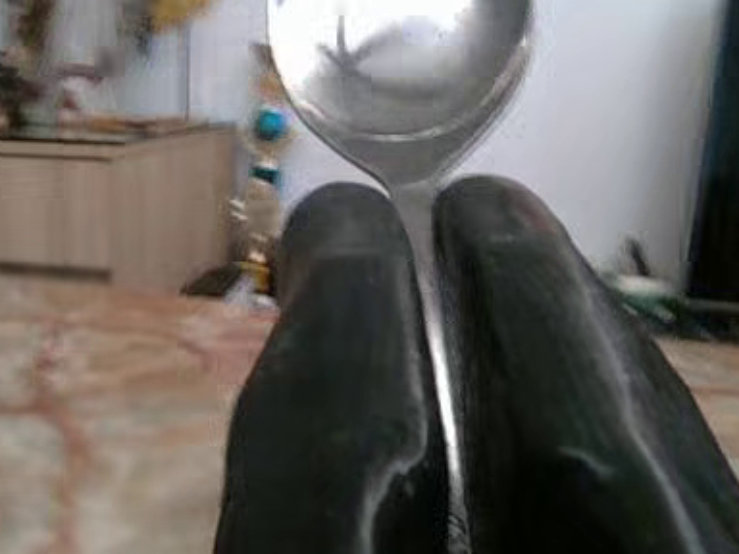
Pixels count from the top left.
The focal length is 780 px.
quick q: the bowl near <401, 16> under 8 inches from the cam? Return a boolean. True
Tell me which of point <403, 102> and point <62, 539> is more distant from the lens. point <62, 539>
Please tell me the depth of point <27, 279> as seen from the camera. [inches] 43.1
